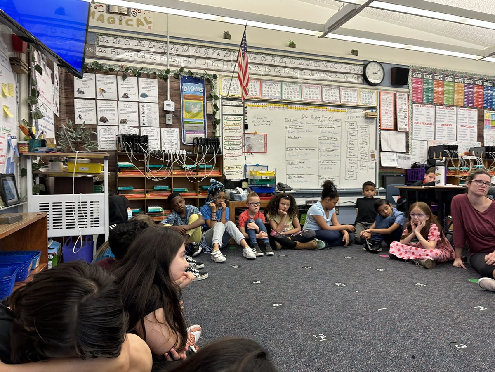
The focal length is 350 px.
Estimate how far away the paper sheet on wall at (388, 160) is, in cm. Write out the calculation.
Edges: (380, 159), (397, 159)
Real size ≈ 30.6 cm
Apparent size = 397 − 380 = 17 px
Distance = focal length × real size / apparent size = 350 × 30.6 / 17 = 630.0 cm
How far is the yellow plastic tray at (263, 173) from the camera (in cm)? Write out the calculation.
Edges: (249, 173), (275, 173)
Real size ≈ 37.6 cm
Apparent size = 275 − 249 = 26 px
Distance = focal length × real size / apparent size = 350 × 37.6 / 26 = 506.2 cm
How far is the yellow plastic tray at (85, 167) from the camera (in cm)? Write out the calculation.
Edges: (67, 167), (103, 168)
Real size ≈ 31.9 cm
Apparent size = √((103 − 67)² + (168 − 167)²) = 36 px
Distance = focal length × real size / apparent size = 350 × 31.9 / 36 = 310.1 cm
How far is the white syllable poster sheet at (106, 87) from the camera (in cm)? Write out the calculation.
Edges: (106, 74), (106, 99)
Real size ≈ 34.8 cm
Apparent size = 99 − 74 = 25 px
Distance = focal length × real size / apparent size = 350 × 34.8 / 25 = 487.2 cm
